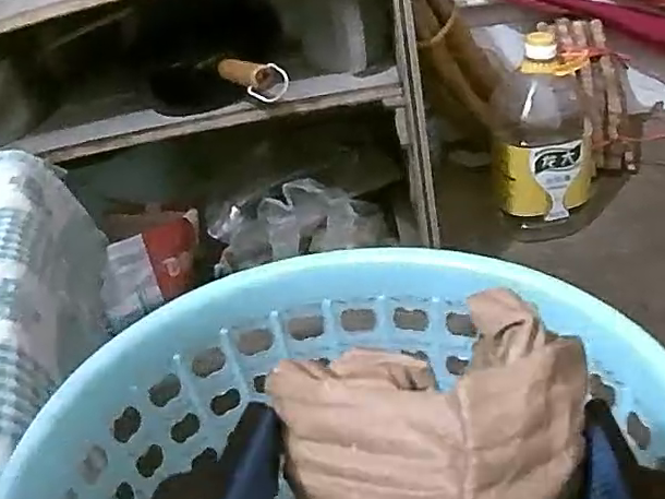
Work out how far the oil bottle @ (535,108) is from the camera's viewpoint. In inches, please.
The depth is 40.4 in.
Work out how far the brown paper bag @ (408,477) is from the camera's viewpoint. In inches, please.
The depth is 4.0 in.
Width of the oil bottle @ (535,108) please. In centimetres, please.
roughly 15.2 cm
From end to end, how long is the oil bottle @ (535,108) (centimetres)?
34.1 cm end to end.
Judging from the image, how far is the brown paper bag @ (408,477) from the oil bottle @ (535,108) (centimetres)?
Estimated: 97.2 cm.
